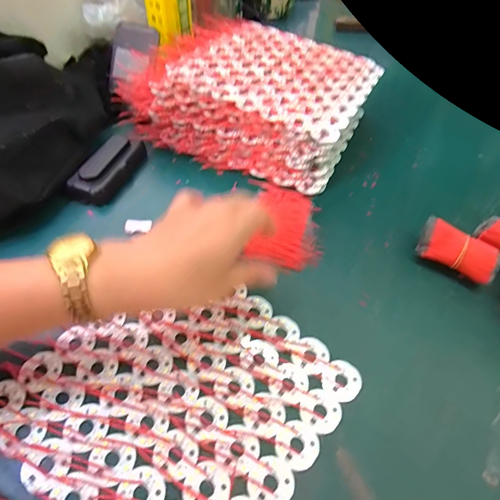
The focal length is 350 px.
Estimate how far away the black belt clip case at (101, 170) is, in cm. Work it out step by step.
Endpoints: (136, 140), (79, 202)
Physical size ≈ 9.9 cm
Size in pixels = √((136 − 79)² + (202 − 140)²) = 84 px
Distance = focal length × physical size ÷ size in pixels = 350 × 9.9 ÷ 84 = 41.2 cm
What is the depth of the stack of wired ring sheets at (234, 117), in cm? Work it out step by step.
Endpoints: (128, 74), (348, 144)
Physical size ≈ 31.4 cm
Size in pixels = √((348 − 128)² + (144 − 74)²) = 231 px
Distance = focal length × physical size ÷ size in pixels = 350 × 31.4 ÷ 231 = 47.6 cm
